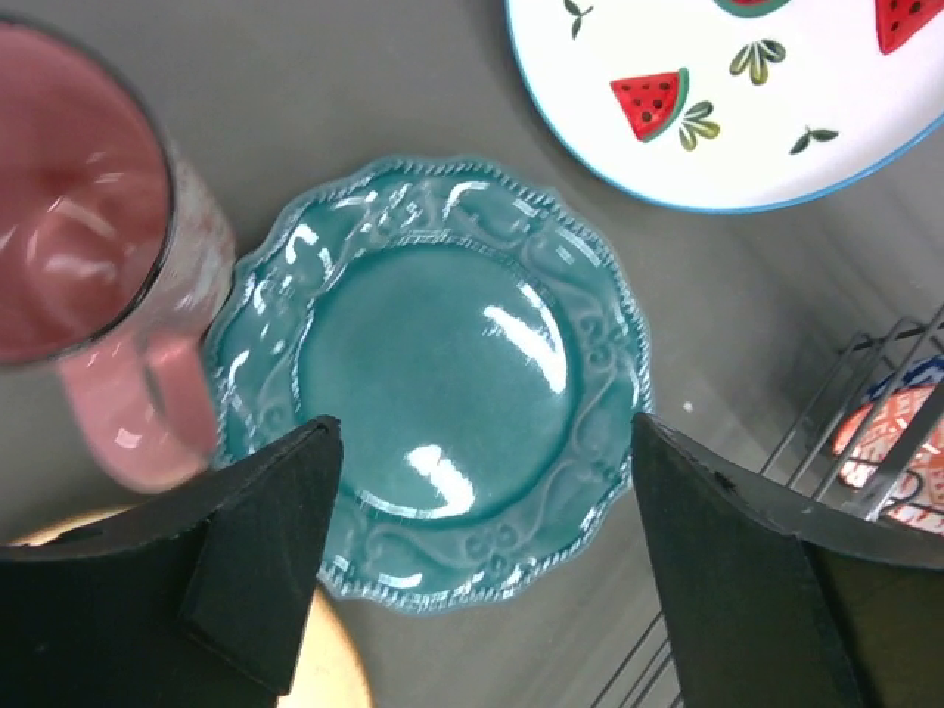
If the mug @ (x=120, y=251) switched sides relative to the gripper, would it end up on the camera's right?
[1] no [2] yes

2

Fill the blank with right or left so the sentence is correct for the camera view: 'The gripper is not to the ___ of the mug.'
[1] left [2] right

1

